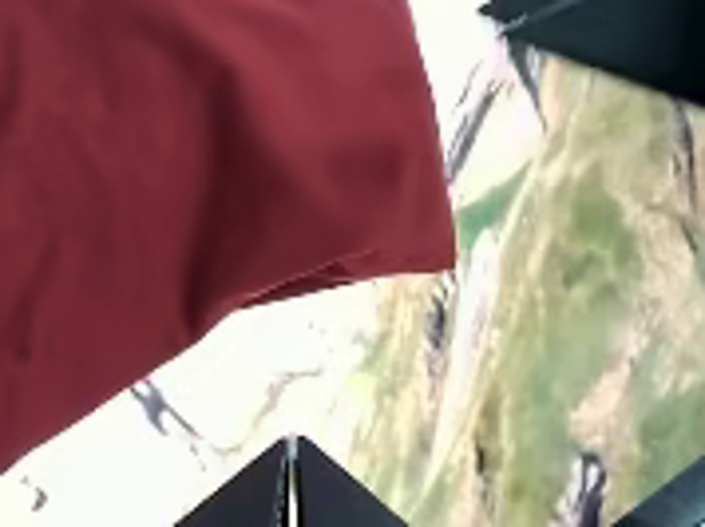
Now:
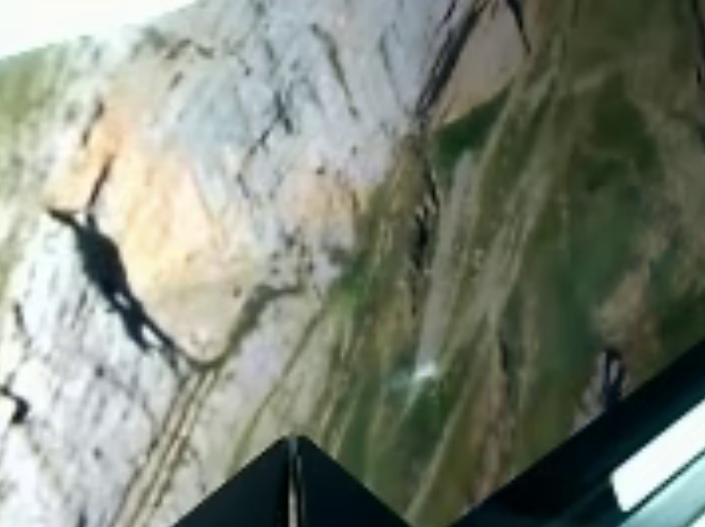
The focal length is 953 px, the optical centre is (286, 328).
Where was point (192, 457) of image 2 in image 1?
hidden
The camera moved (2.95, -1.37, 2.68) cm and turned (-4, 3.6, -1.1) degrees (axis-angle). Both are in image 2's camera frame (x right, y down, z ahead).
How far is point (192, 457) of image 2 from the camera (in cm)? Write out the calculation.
Match in image 1: hidden, so can't triangulate
Depth by eye ≈ 47.5 cm
